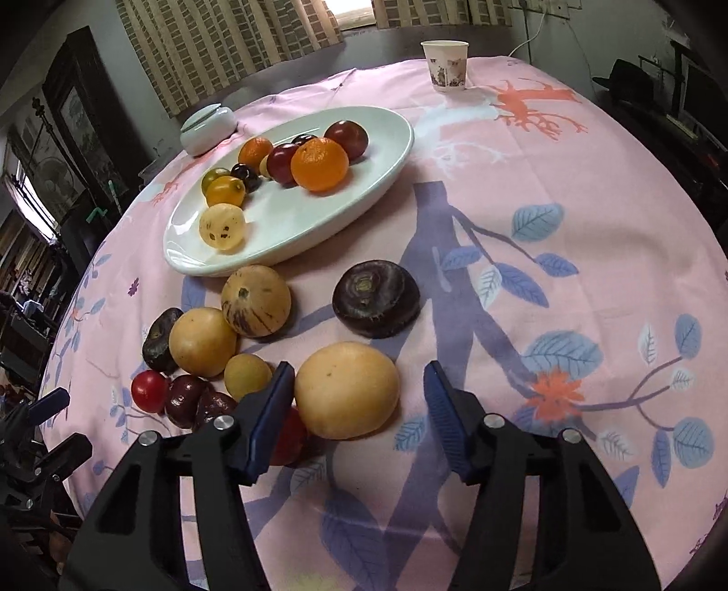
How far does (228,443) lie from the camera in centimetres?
6.7

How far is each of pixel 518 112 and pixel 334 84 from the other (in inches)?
16.42

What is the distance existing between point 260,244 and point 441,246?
134 mm

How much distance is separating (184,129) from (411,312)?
626mm

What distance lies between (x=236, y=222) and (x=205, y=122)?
452 millimetres

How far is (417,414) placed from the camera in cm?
11.4

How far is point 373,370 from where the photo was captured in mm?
106

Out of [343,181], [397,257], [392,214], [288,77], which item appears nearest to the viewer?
[397,257]

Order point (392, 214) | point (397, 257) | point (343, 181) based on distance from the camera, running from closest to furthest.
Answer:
point (397, 257), point (392, 214), point (343, 181)

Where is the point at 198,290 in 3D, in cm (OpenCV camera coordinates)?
(-13.5, -0.5, 20.5)

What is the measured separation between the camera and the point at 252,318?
0.465 feet

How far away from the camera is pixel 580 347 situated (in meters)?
0.103

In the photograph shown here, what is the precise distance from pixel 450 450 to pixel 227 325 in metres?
0.136

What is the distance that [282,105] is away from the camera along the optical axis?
0.478 meters

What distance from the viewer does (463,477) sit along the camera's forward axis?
63mm

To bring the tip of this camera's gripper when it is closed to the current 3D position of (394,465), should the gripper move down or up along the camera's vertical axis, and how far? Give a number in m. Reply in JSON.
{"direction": "down", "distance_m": 0.036}

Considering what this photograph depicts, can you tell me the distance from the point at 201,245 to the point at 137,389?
0.146 metres

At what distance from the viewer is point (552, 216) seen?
14.3 centimetres

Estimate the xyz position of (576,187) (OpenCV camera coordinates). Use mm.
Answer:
(160, -81, 149)

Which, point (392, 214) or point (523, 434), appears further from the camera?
point (392, 214)

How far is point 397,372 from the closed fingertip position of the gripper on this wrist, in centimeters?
1.7

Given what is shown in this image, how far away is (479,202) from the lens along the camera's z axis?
17.0cm

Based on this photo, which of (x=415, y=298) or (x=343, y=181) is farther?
(x=343, y=181)

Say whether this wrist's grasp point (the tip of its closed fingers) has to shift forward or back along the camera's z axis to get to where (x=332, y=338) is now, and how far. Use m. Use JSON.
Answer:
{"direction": "forward", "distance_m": 0.020}

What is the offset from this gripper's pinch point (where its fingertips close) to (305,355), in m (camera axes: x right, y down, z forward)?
(-0.031, -0.005, 0.019)

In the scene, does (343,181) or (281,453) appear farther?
(343,181)

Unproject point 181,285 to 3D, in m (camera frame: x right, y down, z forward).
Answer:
(-0.167, -0.011, 0.223)
